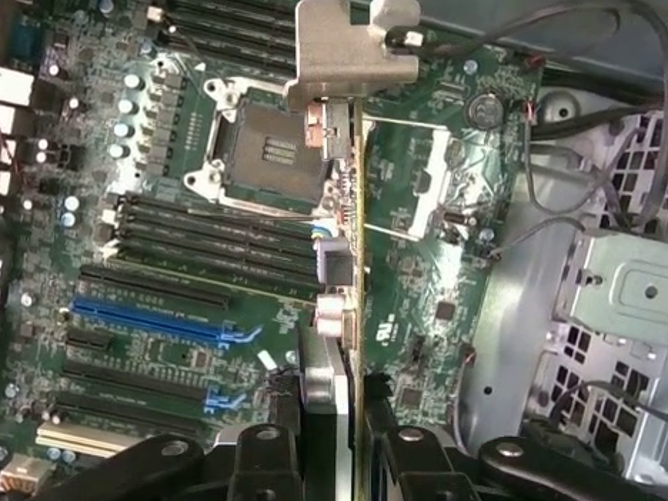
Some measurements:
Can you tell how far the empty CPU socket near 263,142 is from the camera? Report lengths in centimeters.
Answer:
Close to 32.7cm.
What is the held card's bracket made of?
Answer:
bare, silvery metal
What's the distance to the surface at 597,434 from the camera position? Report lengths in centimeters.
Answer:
Somewhere near 32.3cm.
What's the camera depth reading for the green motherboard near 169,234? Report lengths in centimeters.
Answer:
The depth is 32.8cm.
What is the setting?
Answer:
It is the inside of an open desktop computer case.
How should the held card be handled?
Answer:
gently, by its edges or bracket
